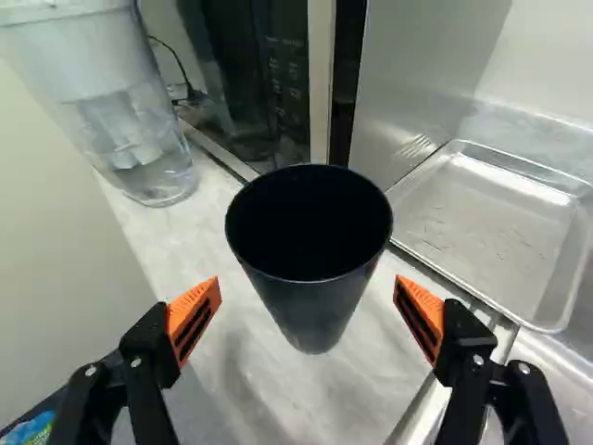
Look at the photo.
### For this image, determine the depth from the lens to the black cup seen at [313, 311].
Depth: 11.3 centimeters.

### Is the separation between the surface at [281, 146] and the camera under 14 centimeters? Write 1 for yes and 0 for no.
0

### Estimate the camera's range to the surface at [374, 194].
It's roughly 12.7 centimeters from the lens.

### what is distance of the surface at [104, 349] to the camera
Roughly 92.2 centimeters.

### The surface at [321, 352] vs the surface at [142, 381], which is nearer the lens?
The surface at [142, 381] is closest.

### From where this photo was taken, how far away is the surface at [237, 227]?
The depth is 12.4 centimeters.

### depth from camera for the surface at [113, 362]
It's about 10.4 centimeters away.

